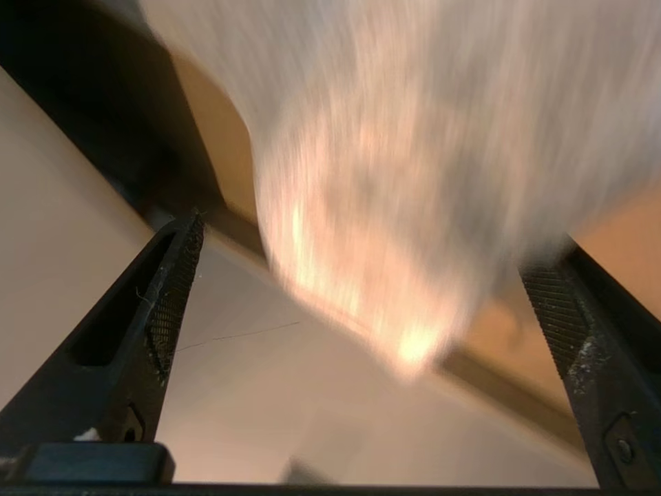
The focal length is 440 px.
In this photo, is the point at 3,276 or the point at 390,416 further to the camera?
the point at 390,416

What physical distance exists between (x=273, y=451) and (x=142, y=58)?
579 mm

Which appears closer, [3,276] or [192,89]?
[3,276]

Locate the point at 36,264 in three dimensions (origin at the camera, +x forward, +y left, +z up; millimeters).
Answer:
(400, 268, -16)

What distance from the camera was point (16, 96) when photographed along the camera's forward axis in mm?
298

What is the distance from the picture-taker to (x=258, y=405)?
71.2 centimetres

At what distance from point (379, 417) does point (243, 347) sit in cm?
25.1

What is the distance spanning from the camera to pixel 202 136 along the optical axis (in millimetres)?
588

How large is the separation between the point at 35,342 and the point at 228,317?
1.073 feet

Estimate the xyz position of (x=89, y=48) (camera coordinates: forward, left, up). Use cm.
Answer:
(53.9, 29.5, 24.4)

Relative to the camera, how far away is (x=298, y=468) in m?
0.69

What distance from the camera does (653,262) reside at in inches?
12.65

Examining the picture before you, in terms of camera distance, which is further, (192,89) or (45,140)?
(192,89)

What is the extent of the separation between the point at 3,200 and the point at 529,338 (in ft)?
1.89

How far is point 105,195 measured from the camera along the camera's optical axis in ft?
1.44

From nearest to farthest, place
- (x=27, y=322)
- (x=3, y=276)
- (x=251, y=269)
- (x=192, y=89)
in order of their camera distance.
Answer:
(x=3, y=276)
(x=27, y=322)
(x=192, y=89)
(x=251, y=269)

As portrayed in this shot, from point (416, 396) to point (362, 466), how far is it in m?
0.14

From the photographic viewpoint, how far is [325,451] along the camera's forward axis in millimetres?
699

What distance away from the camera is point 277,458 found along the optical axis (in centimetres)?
69.0

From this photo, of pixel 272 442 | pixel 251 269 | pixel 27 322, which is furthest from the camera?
pixel 251 269

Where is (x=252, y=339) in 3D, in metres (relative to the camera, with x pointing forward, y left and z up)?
(0.743, 0.132, -0.156)

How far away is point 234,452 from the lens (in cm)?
68.8

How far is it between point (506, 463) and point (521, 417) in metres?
0.08
